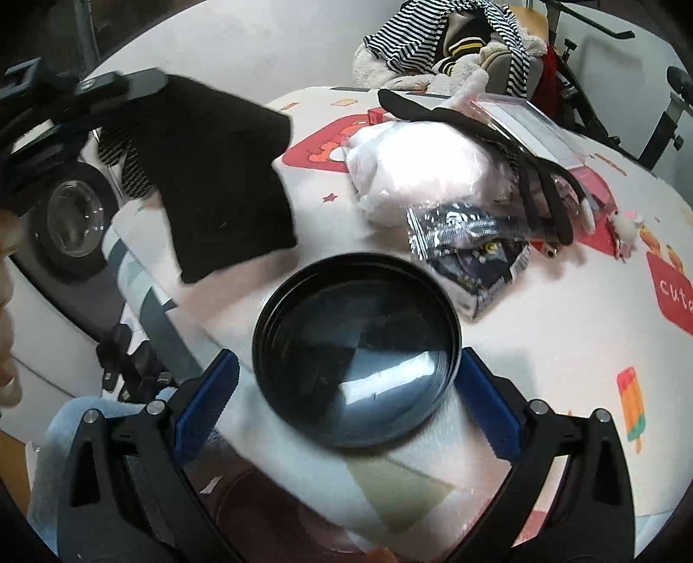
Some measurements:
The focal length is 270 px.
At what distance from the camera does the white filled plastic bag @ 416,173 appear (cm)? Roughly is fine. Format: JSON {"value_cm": 14}
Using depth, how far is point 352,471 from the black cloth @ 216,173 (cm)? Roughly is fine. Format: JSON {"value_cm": 15}
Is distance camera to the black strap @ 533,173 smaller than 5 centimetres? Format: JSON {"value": false}
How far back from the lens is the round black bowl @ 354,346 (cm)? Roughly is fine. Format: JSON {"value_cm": 12}
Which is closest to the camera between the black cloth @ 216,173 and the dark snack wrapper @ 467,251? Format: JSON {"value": "black cloth"}
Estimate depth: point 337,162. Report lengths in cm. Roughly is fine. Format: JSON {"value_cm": 25}
